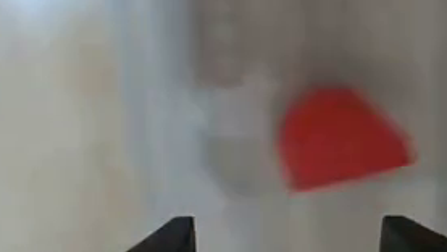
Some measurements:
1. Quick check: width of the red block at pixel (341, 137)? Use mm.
approx. 43 mm
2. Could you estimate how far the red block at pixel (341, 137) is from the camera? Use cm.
approx. 18.9 cm
